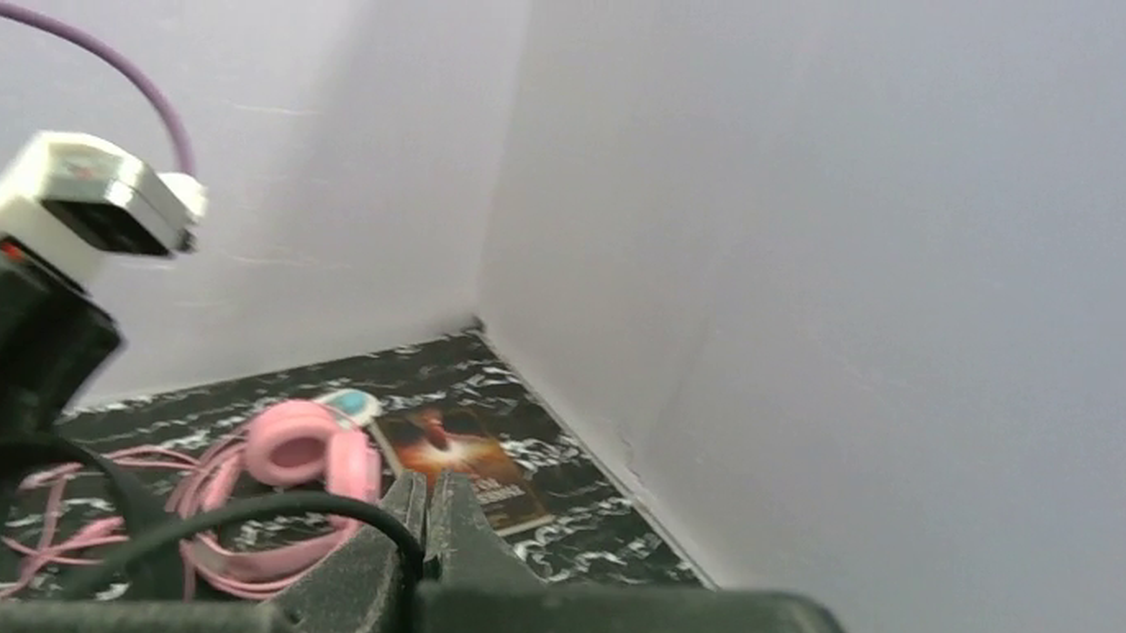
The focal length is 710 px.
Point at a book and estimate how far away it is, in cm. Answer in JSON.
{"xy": [435, 438], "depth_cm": 88.7}
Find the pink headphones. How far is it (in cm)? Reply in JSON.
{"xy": [300, 446], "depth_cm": 76.5}
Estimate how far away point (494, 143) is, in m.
0.971
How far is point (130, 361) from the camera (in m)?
0.906
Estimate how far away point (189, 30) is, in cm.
70.8
